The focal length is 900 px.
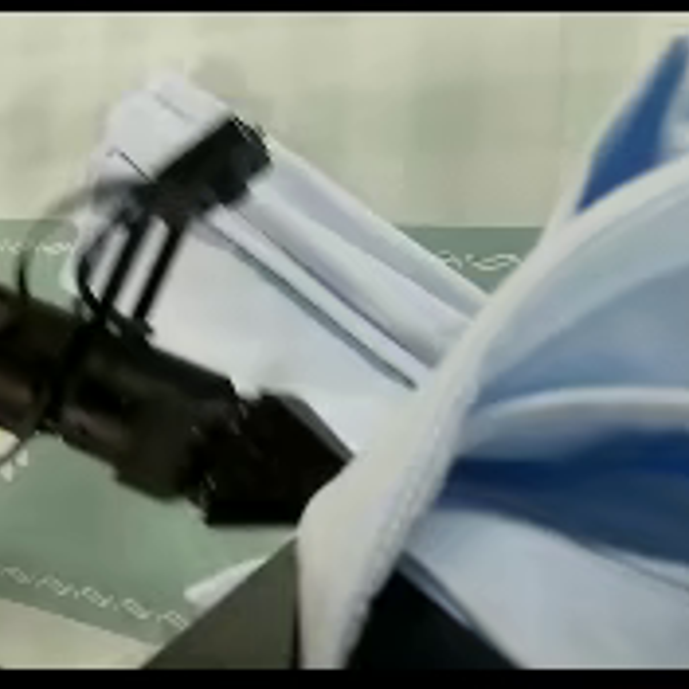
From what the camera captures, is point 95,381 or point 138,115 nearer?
point 95,381

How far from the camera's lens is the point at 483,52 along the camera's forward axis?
49.3cm

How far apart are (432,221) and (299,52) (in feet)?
0.46

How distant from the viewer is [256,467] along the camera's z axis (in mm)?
392

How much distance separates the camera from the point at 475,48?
1.626ft

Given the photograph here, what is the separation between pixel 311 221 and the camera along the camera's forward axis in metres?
0.52

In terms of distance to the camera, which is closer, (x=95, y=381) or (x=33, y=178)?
(x=95, y=381)

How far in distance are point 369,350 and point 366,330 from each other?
11 mm

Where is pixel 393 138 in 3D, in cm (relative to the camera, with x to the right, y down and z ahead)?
(2.7, -11.5, 51.2)

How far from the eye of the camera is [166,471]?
15.63 inches

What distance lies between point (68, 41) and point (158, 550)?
357 mm

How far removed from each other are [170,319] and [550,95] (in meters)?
0.26

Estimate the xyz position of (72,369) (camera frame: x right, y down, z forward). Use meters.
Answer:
(-0.126, 0.012, 0.413)

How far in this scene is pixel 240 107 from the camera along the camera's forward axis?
0.56m

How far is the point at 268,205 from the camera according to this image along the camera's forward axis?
0.53 m

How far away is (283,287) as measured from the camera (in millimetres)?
529

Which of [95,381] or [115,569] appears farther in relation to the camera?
[115,569]

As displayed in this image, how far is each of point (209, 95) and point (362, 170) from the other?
12.2 cm

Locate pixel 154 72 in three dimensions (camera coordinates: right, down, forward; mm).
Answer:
(-124, -178, 594)

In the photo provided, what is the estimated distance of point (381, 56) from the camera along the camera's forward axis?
0.52m
